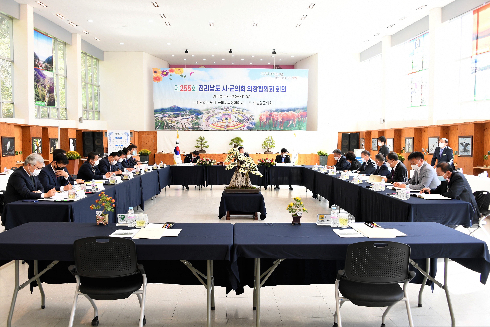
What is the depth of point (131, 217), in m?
3.339
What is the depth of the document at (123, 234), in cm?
298.9
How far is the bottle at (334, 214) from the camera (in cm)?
333.0
